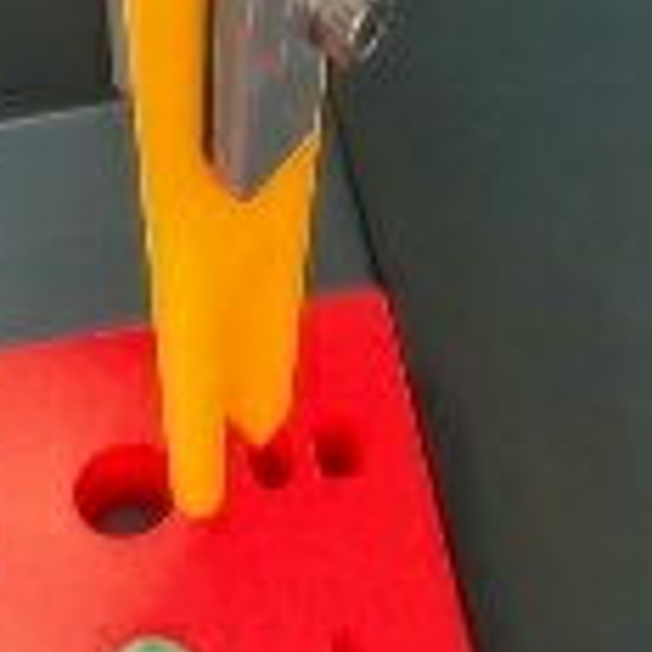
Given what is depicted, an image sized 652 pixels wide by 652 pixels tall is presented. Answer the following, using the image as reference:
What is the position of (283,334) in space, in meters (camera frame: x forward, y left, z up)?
(0.219, 0.011, -0.001)

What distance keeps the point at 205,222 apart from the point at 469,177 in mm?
244

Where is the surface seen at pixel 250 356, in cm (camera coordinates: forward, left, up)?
(22.3, 1.9, -0.6)

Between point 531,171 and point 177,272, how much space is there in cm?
23.4

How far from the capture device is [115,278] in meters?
0.392

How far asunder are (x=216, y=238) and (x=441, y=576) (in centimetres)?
17.8

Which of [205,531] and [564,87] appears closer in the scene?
[205,531]

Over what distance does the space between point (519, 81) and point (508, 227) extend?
4.7 cm

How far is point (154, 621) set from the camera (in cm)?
29.4

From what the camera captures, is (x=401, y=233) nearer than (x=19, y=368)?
No

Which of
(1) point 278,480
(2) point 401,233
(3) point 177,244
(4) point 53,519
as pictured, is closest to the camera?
(3) point 177,244

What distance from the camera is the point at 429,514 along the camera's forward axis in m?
0.326

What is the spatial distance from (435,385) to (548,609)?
81mm

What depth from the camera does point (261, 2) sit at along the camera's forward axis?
0.116 m

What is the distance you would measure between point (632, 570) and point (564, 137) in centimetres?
12.6

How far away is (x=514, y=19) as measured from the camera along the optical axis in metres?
0.388

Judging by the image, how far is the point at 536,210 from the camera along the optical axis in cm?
36.9

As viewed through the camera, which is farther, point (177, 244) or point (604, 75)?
point (604, 75)

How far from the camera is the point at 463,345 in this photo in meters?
0.381

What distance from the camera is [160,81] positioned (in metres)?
0.134

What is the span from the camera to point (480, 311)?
378 millimetres

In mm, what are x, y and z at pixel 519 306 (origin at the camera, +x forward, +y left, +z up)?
(368, -76, 6)

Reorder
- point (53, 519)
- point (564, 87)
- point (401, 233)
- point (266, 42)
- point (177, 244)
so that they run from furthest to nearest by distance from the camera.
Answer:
point (401, 233) → point (564, 87) → point (53, 519) → point (177, 244) → point (266, 42)
